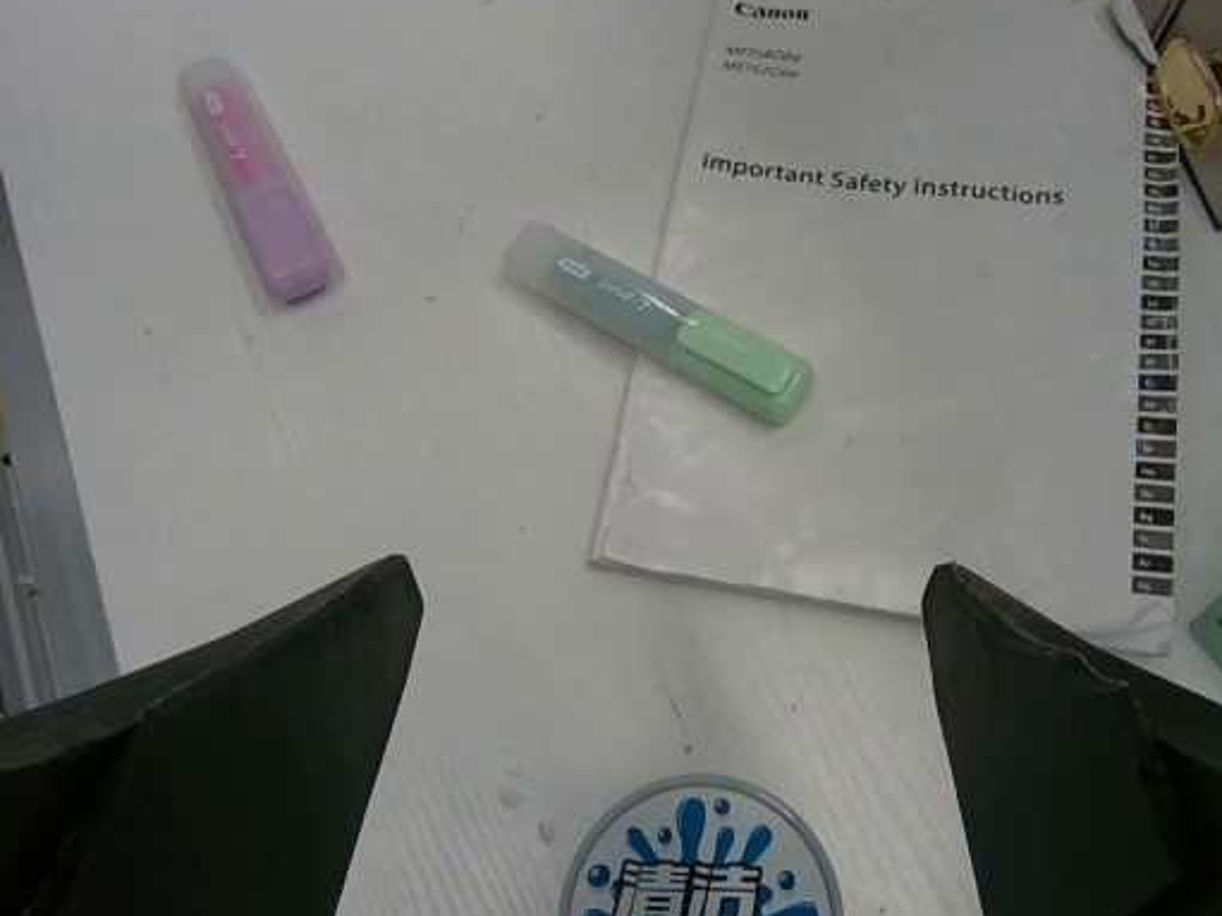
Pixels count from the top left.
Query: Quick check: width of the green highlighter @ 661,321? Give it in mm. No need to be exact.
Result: 22 millimetres, roughly.
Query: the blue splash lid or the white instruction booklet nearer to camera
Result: The blue splash lid, it seems.
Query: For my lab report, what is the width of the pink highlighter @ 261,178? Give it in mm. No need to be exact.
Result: Around 27 millimetres across.
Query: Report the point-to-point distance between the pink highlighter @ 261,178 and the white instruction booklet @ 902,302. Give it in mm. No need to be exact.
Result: About 238 millimetres, straight-line.
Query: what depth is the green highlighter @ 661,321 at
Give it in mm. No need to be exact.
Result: The depth is 315 millimetres.
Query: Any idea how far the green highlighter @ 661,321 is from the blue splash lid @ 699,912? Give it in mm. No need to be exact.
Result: Straight line: 184 millimetres.
